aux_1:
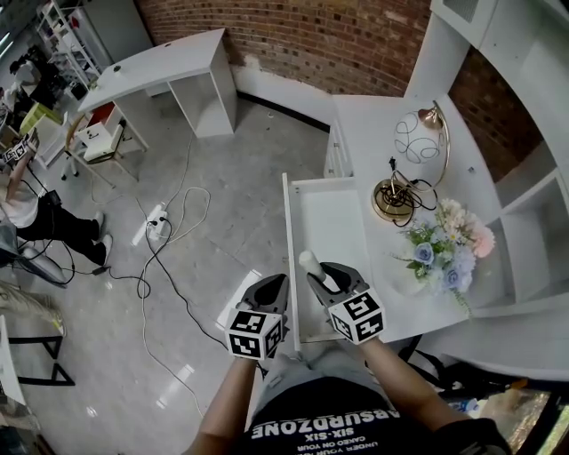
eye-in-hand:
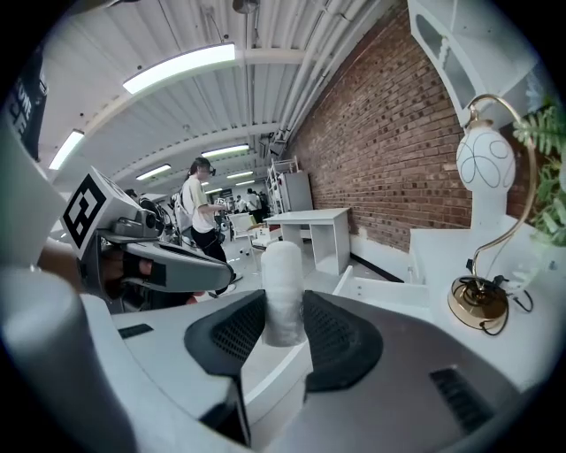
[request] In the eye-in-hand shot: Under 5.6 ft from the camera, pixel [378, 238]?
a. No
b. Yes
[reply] b
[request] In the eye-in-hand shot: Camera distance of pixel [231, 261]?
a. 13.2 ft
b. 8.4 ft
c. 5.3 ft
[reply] b
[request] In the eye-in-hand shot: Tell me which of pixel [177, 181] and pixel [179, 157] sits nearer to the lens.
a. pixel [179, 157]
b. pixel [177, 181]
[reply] a
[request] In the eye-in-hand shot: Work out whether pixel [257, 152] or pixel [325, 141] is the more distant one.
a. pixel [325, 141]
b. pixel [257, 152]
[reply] b
